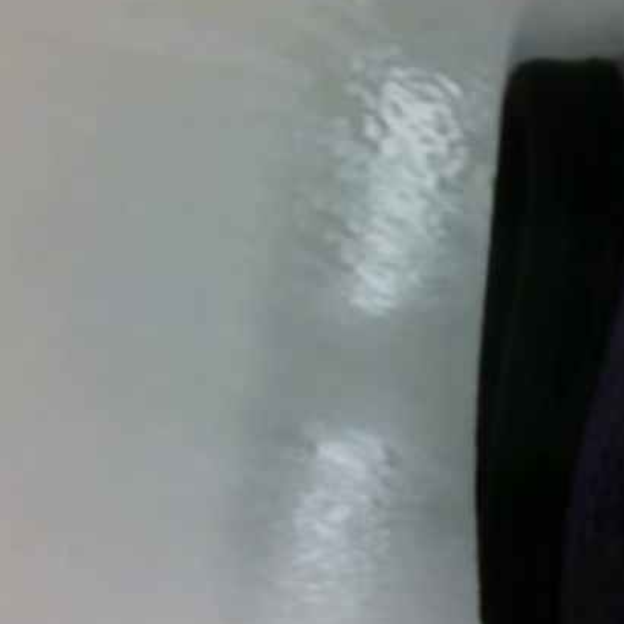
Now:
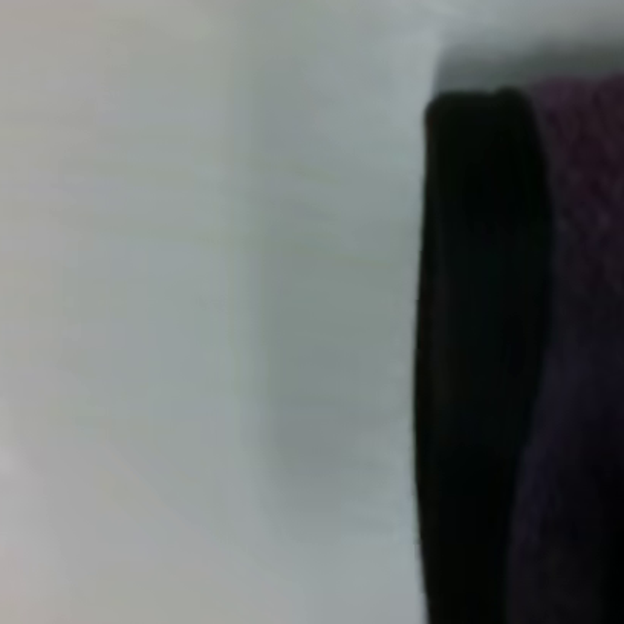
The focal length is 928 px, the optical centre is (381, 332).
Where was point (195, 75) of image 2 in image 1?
out of view
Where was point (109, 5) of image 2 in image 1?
out of view
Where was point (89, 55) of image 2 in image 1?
out of view
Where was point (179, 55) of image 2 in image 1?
out of view
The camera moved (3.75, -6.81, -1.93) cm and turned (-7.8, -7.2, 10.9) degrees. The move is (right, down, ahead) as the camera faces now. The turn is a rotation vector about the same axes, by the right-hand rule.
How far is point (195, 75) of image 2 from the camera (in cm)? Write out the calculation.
Same point in image 1: out of view, so can't triangulate
Estimated depth ≈ 11.8 cm
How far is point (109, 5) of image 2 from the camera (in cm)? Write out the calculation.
Same point in image 1: out of view, so can't triangulate
Estimated depth ≈ 11.5 cm
